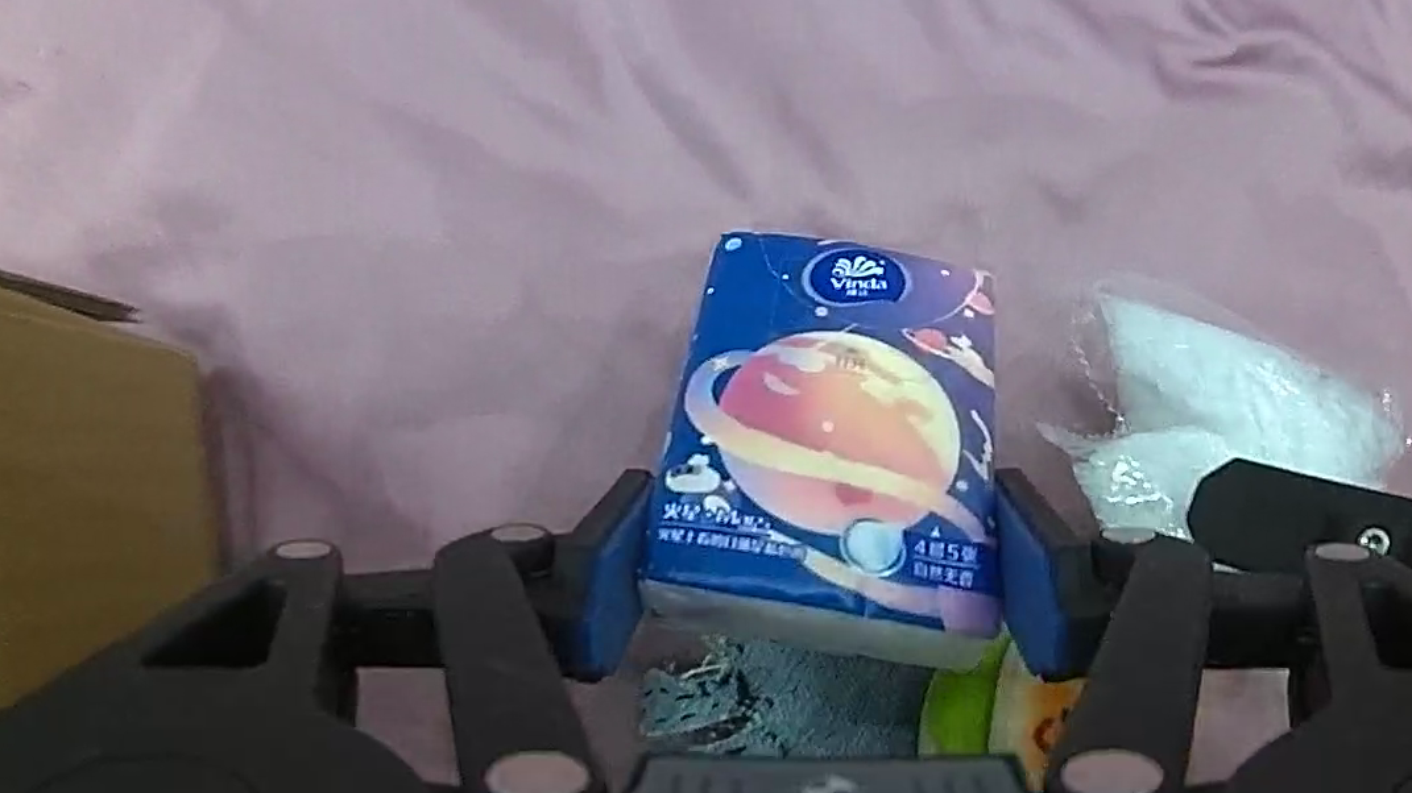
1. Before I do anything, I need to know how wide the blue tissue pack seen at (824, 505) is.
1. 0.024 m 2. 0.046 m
2.
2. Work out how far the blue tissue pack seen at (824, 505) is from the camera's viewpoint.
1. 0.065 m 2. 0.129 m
2.
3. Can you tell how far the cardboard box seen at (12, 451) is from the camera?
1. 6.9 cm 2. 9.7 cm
2.
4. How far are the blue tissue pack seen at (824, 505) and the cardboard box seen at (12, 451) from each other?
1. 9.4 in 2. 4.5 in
2.
